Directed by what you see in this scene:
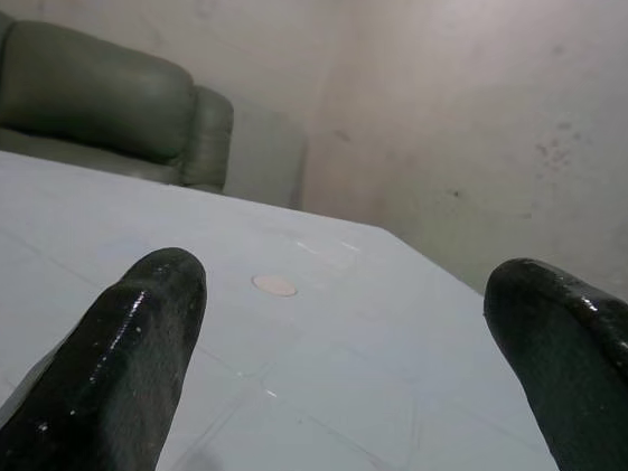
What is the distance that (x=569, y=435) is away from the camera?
74 mm

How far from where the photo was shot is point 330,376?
34.0 centimetres

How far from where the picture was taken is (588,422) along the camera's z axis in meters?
0.069

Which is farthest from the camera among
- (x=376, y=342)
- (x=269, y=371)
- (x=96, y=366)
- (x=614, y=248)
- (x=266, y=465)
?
(x=614, y=248)

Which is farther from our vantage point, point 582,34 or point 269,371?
point 582,34

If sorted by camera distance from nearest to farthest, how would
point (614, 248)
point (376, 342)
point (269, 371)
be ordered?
point (269, 371), point (376, 342), point (614, 248)

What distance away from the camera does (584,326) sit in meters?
0.070

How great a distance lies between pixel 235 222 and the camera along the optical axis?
693 mm

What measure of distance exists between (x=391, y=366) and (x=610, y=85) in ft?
2.449

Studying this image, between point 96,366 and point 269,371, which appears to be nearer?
point 96,366

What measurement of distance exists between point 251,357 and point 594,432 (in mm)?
284

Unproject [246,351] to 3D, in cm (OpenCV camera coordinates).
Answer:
(-4.9, 8.6, 33.8)

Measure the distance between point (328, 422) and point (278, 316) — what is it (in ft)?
0.468

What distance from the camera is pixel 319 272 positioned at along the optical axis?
0.576m

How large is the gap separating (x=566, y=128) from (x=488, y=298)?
2.993 ft

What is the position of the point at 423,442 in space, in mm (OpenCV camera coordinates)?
(71, 134, 294)

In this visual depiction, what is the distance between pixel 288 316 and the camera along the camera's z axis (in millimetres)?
421

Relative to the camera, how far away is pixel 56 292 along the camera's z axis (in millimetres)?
339

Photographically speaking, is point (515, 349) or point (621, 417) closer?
point (621, 417)

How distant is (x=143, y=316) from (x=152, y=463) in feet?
0.085

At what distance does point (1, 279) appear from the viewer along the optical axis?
33.4 cm

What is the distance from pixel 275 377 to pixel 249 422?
5.5 centimetres

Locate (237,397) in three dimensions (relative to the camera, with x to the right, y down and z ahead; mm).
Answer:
(-46, 100, 282)
